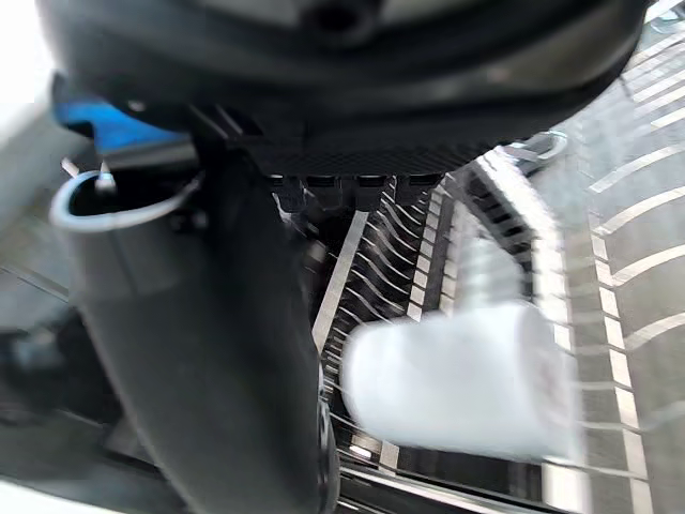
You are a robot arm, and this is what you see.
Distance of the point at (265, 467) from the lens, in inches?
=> About 2.5 in.
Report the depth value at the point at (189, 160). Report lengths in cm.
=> About 4.9 cm from the camera.
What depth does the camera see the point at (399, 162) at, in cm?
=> It's about 7.1 cm away.
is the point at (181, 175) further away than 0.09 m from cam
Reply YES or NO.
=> NO.
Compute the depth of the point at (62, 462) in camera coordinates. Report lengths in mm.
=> That's 164 mm.
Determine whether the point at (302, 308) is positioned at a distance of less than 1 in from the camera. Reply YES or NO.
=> NO.
